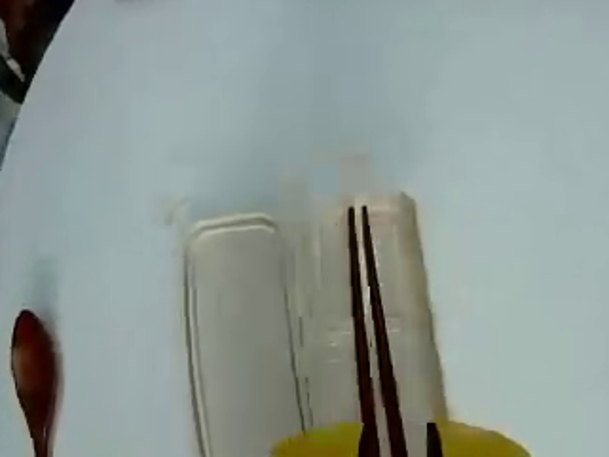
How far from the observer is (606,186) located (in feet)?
0.607

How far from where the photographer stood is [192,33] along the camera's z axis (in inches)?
10.32

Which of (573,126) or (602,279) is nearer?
(602,279)

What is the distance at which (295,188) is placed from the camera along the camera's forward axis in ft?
0.676

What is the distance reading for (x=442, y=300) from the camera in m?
0.177

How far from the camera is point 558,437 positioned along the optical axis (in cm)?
14.4

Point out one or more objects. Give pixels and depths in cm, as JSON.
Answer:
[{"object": "white table", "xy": [560, 181], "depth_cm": 19.0}, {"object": "open cutlery case", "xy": [403, 298], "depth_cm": 17.3}]

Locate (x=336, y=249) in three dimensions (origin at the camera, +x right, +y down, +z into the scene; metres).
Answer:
(0.015, 0.010, 0.190)

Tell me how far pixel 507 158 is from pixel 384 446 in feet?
0.533

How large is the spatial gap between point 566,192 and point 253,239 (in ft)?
0.559

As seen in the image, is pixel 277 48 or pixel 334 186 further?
pixel 277 48

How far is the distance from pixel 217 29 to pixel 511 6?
21.9cm

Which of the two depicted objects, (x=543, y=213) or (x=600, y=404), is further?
(x=543, y=213)

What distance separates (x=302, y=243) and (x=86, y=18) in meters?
0.314

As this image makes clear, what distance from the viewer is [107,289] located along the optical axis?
0.201 metres

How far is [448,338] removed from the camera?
17.0 cm

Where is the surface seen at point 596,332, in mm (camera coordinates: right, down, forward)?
(145, 53, 159)

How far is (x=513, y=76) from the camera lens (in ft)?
0.715
